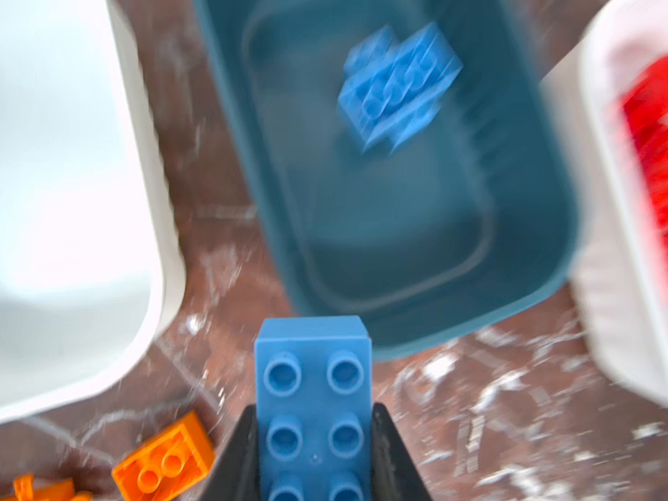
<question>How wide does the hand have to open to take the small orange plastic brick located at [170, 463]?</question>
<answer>about 1.4 in</answer>
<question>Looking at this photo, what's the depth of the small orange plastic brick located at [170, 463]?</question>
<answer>about 7.5 in</answer>
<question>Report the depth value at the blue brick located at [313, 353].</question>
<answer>about 3.2 in</answer>
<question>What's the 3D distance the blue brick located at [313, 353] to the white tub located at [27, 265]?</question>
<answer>about 9.2 in</answer>
